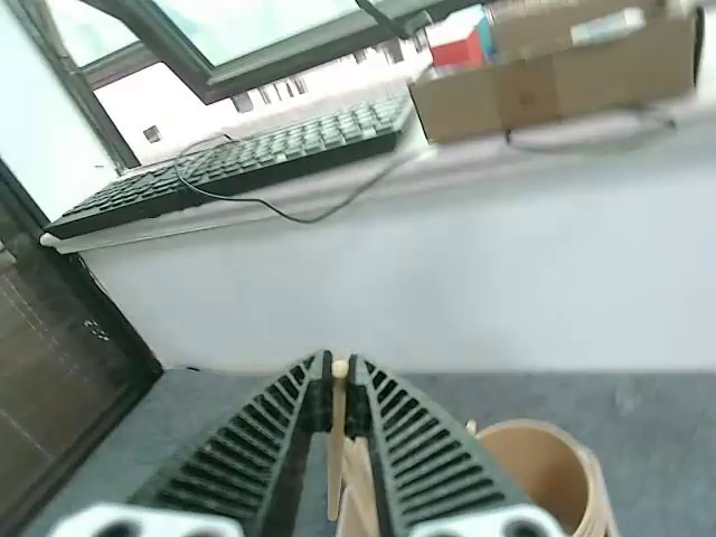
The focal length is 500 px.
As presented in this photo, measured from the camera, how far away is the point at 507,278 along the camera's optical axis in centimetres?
47.6

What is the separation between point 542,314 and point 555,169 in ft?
0.52

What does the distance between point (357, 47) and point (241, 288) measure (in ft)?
1.20

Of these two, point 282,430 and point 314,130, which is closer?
point 282,430

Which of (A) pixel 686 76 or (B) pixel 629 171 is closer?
(A) pixel 686 76

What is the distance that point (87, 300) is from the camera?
26.59 inches

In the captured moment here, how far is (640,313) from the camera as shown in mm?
453

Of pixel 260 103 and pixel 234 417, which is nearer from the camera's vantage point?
pixel 234 417

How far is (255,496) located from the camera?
8.3 cm

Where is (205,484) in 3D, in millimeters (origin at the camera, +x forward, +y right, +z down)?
(82, -27, 35)

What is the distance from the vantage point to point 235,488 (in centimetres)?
8.4

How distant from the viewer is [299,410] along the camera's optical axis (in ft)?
0.34

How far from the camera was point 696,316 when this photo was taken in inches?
17.18

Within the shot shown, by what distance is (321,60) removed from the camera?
0.72 meters

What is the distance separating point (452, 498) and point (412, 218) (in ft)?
1.30

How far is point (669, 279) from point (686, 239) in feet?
0.13

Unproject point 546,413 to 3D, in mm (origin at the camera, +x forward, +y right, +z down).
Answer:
(490, 170, 140)

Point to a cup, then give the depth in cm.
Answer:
(538, 477), 28.3 cm
